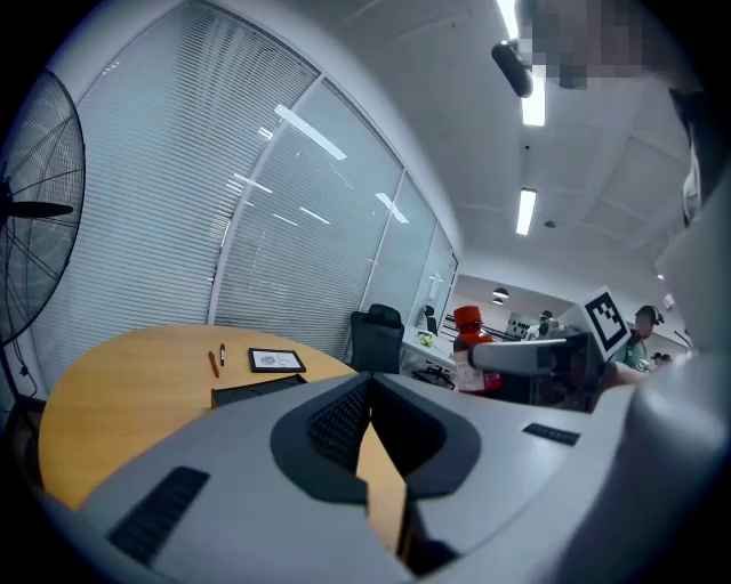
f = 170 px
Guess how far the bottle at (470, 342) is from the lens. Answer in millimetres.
around 155mm
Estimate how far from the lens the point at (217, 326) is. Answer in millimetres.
around 654mm
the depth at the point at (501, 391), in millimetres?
around 121mm
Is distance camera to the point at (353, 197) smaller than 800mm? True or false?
false
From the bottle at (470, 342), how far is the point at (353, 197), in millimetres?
around 1278mm
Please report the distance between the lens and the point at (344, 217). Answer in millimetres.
around 1171mm
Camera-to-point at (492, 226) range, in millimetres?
around 3145mm
